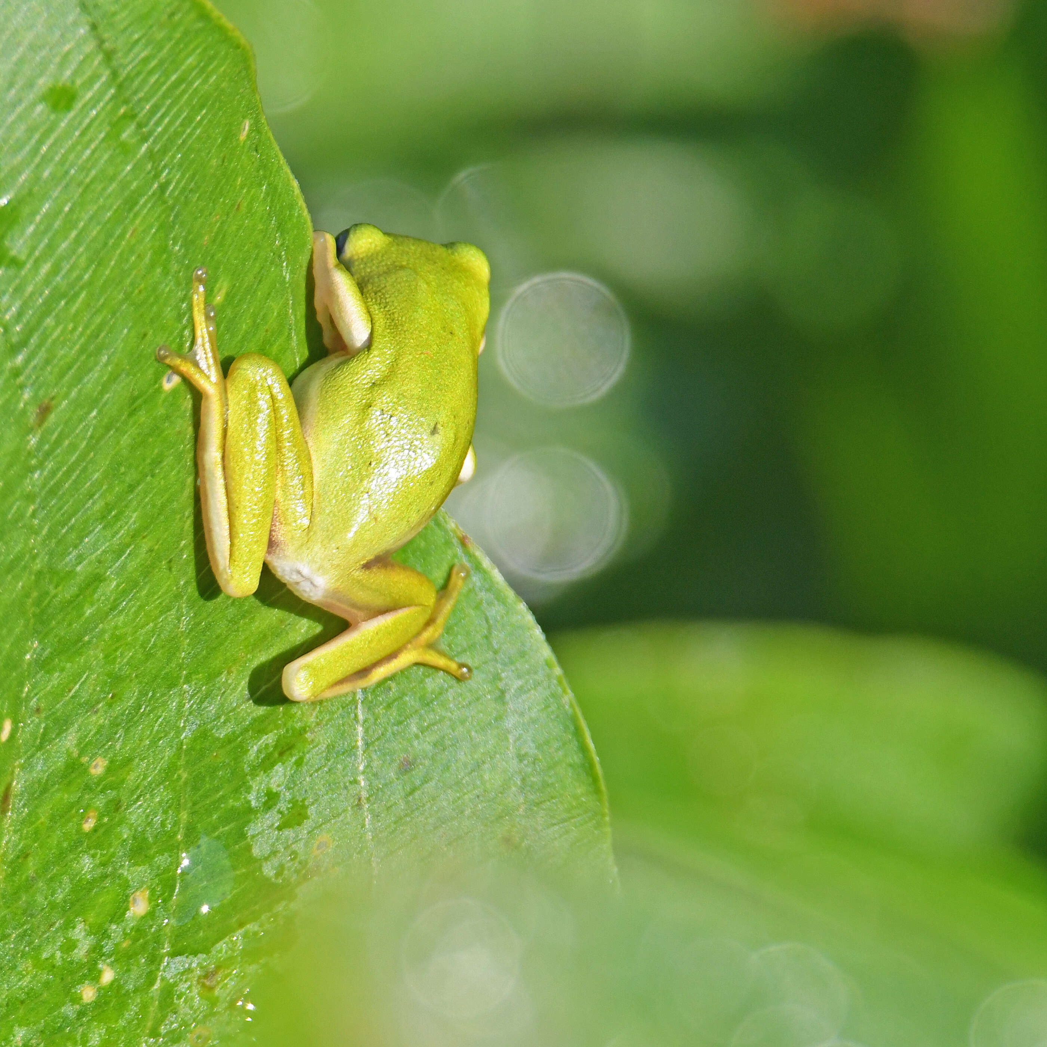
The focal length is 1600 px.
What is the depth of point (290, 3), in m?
0.172
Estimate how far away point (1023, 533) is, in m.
0.158
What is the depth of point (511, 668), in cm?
11.4
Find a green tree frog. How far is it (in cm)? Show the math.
Position in the image: (349, 450)
Opposite edges: (311, 697), (378, 233)
Apparent size = √((378 - 311)² + (697 - 233)²) = 469 px
Real size ≈ 3.6 cm
Distance = focal length × real size / apparent size = 1600 × 3.6 / 469 = 12.3 cm
